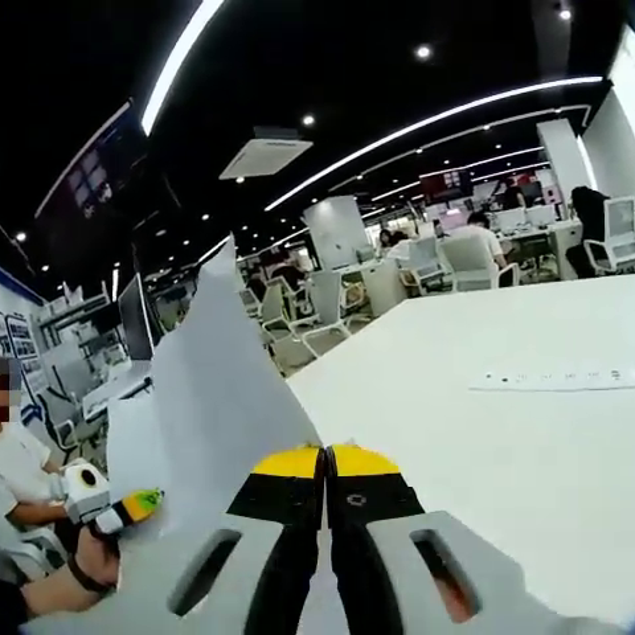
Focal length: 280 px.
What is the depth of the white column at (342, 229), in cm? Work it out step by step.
Actual size ≈ 101.8 cm
Opposite edges: (313, 240), (363, 223)
Apparent size = √((363 - 313)² + (240 - 223)²) = 53 px
Distance = focal length · actual size / apparent size = 280 · 101.8 / 53 = 537.8 cm
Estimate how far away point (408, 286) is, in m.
3.65
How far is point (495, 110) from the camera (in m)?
2.88
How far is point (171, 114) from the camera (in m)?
1.82
